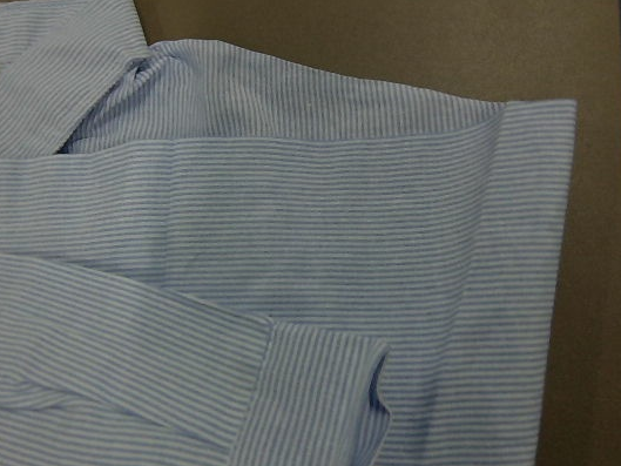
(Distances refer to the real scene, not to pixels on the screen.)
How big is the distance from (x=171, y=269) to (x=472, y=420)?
0.439 ft

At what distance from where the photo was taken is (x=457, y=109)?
0.238 m

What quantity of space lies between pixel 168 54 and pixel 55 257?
113 millimetres

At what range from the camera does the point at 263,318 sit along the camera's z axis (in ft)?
0.719

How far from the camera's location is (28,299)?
0.783 feet

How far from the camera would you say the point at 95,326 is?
0.225 m

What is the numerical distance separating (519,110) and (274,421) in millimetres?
156

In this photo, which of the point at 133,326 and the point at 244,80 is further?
the point at 244,80

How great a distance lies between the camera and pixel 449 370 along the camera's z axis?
7.98 inches

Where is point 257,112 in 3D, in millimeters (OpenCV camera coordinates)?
(-25, -56, 251)

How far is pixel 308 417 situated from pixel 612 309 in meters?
0.124

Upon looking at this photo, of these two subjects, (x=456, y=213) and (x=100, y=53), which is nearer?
(x=456, y=213)

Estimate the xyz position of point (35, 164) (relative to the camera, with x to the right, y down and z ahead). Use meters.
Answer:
(-0.132, -0.033, 0.256)

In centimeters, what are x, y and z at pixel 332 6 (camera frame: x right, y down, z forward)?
(1.1, -11.0, 26.2)

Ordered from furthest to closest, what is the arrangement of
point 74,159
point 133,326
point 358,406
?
point 74,159 → point 133,326 → point 358,406

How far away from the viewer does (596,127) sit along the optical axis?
0.230 meters

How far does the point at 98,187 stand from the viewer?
0.815 ft

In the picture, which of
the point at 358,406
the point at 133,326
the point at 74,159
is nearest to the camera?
the point at 358,406

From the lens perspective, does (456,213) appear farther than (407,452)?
Yes

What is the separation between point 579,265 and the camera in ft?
0.716

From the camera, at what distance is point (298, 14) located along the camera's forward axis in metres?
0.264

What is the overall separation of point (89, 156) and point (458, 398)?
0.630ft

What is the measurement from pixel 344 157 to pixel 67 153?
13.8cm
